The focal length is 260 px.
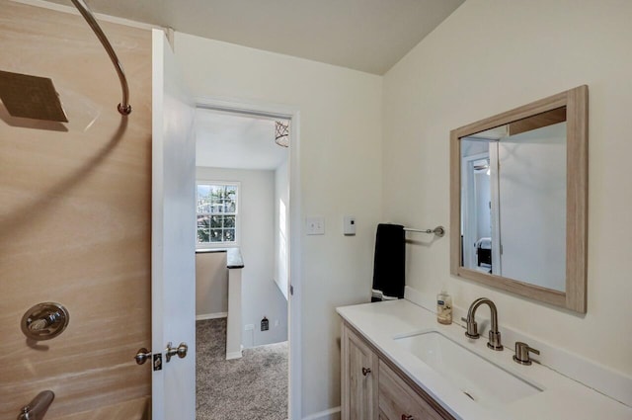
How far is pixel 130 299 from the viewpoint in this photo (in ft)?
4.21

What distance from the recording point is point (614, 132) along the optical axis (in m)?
0.76

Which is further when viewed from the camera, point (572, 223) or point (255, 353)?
point (255, 353)

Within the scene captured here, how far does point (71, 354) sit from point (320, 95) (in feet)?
6.23

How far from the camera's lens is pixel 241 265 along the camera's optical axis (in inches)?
119

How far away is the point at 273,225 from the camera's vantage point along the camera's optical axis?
18.5 feet

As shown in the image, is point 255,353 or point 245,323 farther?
point 245,323

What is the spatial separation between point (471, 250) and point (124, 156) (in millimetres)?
1739

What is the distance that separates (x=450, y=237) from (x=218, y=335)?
10.9 feet

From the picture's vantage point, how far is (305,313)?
1.64 m

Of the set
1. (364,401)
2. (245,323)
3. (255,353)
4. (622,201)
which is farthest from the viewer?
(245,323)

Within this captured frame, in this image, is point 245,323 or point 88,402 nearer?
point 88,402

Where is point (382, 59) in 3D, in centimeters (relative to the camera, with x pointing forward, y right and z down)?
(168, 43, -97)

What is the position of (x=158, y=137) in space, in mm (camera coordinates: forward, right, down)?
(850, -516, -236)

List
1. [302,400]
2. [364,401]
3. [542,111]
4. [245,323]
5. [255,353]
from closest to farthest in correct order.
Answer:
[542,111], [364,401], [302,400], [255,353], [245,323]

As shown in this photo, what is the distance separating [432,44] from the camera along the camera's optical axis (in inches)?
56.7

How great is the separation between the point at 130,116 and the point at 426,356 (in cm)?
185

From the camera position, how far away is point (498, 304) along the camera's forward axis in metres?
1.08

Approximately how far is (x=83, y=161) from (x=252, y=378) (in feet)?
7.10

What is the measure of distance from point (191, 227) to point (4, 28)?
1.16 m

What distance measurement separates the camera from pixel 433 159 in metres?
1.43

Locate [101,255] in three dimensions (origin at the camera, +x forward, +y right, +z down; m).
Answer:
(1.24, -1.03, 0.22)

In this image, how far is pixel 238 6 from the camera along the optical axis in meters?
1.24
